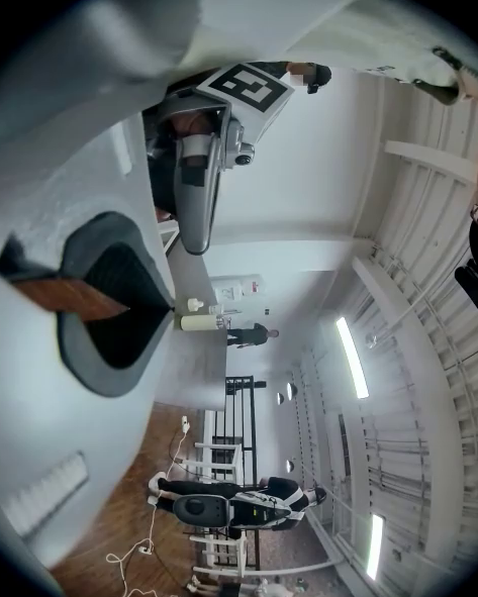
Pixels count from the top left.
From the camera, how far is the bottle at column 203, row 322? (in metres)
0.58

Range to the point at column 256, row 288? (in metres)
2.47

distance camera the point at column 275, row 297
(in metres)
2.94

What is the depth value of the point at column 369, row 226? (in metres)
1.65

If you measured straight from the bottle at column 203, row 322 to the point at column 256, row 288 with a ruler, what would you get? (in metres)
1.96

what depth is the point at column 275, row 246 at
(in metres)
1.94

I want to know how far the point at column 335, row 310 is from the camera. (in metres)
3.04

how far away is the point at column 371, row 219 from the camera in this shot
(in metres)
1.57

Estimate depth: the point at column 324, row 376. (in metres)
3.49

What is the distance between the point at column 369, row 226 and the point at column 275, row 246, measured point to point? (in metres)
1.43

